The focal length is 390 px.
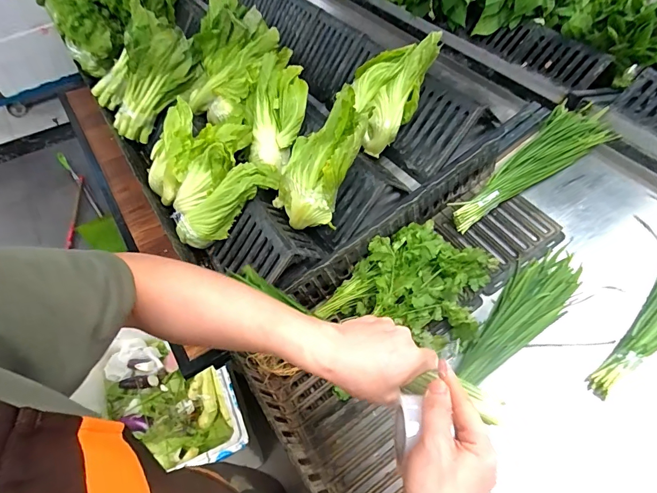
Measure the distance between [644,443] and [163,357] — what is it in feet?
4.54

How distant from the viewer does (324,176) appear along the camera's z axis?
676mm

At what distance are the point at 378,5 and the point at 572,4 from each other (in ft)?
1.66

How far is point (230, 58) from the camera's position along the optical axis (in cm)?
93.7

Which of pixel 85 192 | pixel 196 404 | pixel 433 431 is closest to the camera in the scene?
pixel 433 431

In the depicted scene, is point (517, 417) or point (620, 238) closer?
point (517, 417)

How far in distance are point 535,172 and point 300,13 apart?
29.23 inches

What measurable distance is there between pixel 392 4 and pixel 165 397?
1.42 meters

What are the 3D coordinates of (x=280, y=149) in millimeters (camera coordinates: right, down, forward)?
(-96, -195, 799)

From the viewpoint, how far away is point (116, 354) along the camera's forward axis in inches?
56.08

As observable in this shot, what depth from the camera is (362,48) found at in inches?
35.96

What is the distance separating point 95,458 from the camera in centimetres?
23.0

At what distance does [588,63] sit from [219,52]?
2.732 ft

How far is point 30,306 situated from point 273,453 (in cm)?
120.5

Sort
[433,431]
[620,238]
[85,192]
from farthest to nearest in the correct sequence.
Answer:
[85,192] > [620,238] > [433,431]

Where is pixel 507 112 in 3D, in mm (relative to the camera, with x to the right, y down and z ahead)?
(370, -277, 816)

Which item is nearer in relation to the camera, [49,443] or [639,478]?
[49,443]

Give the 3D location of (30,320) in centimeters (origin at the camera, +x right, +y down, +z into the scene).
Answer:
(-19.3, 4.8, 25.6)

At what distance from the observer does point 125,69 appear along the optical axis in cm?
100.7

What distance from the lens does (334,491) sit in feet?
1.85

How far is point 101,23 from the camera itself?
1.11 metres

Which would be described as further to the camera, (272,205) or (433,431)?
(272,205)

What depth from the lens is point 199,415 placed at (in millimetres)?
1292
